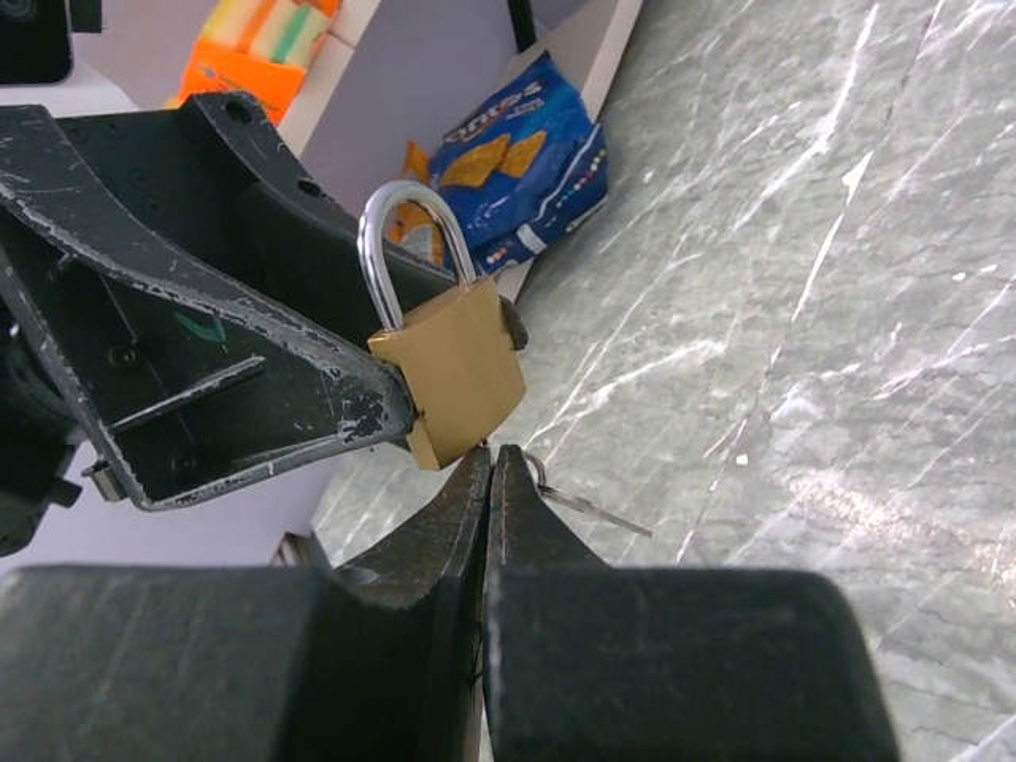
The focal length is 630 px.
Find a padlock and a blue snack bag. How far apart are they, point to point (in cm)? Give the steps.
Padlock: at (453, 353), depth ≈ 13.1 cm
Blue snack bag: at (496, 167), depth ≈ 52.3 cm
Gap across the image ≈ 17.2 cm
Depth gap = 52.3 - 13.1 = 39.2 cm
Straight-line distance = √(gap across the image² + depth gap²) = √(17.2² + 39.2²) = 42.8 cm
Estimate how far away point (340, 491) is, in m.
0.701
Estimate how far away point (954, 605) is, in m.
0.214
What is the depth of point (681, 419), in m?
0.348
